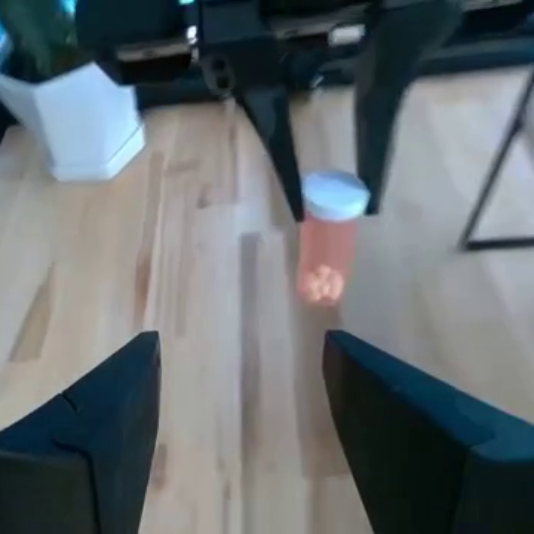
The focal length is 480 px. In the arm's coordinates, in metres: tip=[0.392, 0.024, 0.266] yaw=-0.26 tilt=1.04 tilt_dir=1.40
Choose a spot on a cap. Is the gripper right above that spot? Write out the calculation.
Cap: pixel (333, 193)
Spot straight below the gripper: below the picture
Error right in the picture ≈ 0.035 m
Error up in the picture ≈ 0.090 m
Picture right, in the arm's axes = (cos(yaw), sin(yaw)) = (cos(-0.26), sin(-0.26)) = (0.966, -0.257)
Picture up, in the arm's axes = (-sin(yaw), cos(yaw)) = (0.257, 0.966)
Move = error right × picture right + error up × picture up = 0.035 × (0.966, -0.257) + 0.090 × (0.257, 0.966) = (0.057, 0.078) m
New position = tip + move = (0.392, 0.024) + (0.057, 0.078) = (0.449, 0.102) m
Distance to move = √(0.057² + 0.078²) = 0.097 m
Lined up (within 0.02 m)? 0.097 ≥ 0.02, so no
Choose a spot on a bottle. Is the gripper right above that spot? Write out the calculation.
Bottle: pixel (324, 249)
Spot straight below the gripper: below the picture
Error right in the picture ≈ 0.031 m
Error up in the picture ≈ 0.080 m
Picture right, in the arm's axes = (cos(yaw), sin(yaw)) = (cos(-0.26), sin(-0.26)) = (0.966, -0.257)
Picture up, in the arm's axes = (-sin(yaw), cos(yaw)) = (0.257, 0.966)
Move = error right × picture right + error up × picture up = 0.031 × (0.966, -0.257) + 0.080 × (0.257, 0.966) = (0.051, 0.069) m
New position = tip + move = (0.392, 0.024) + (0.051, 0.069) = (0.443, 0.093) m
Distance to move = √(0.051² + 0.069²) = 0.086 m
Lined up (within 0.02 m)? 0.086 ≥ 0.02, so no
